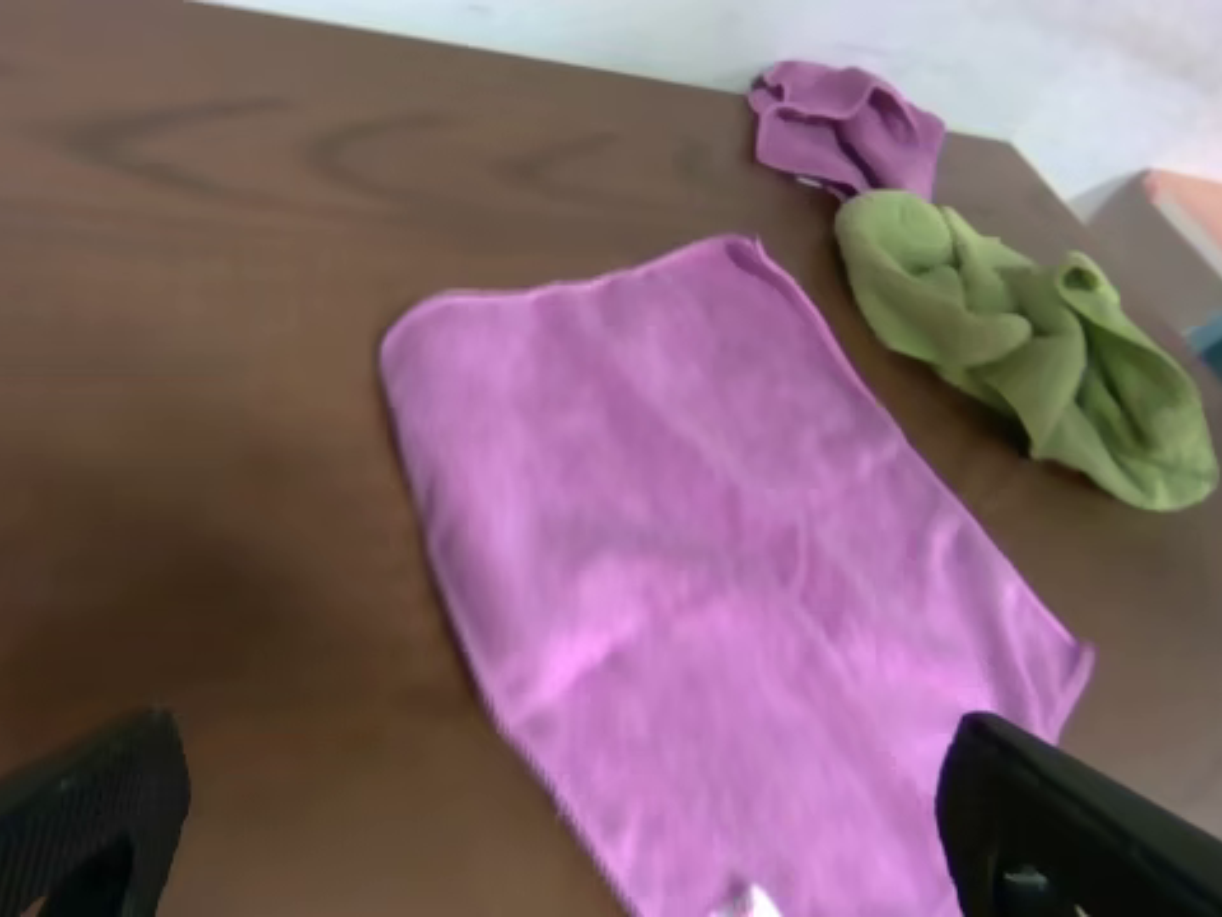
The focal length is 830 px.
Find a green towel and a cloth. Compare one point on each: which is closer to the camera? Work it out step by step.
Green towel: pixel (1022, 332), depth ≈ 48.6 cm
Cloth: pixel (841, 131), depth ≈ 59.6 cm
Compare the depths: 48.6 < 59.6
Closer to the camera: green towel
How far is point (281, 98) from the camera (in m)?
0.379
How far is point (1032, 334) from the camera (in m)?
0.522
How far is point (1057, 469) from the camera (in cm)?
52.1
